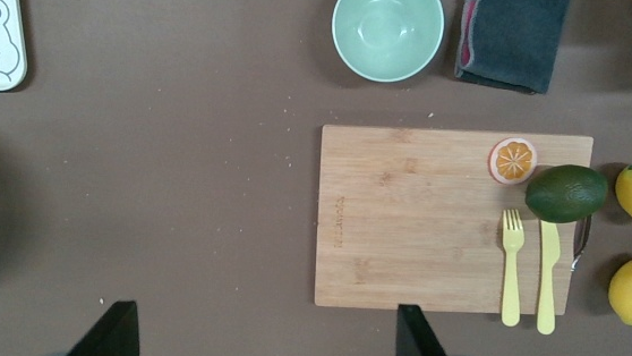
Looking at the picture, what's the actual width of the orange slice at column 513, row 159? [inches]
2.2 in

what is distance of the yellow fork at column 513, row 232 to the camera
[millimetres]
534 mm

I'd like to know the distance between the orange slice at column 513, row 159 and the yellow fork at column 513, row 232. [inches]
3.6 in

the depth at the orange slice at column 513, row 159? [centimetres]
52.4 cm

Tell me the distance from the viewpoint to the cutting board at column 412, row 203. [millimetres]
541 mm

